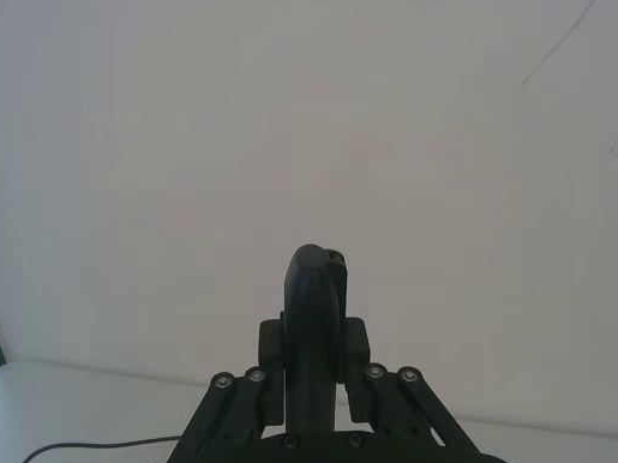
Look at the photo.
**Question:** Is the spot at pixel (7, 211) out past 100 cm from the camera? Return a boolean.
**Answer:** False

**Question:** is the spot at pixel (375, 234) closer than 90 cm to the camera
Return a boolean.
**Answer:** True

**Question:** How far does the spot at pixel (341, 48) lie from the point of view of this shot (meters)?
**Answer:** 0.469 m

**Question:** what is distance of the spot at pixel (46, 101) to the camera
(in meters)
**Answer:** 0.632 m

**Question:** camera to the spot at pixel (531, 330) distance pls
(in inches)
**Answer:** 19.1 in

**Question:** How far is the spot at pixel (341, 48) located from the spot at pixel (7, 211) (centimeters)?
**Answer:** 59.6 cm

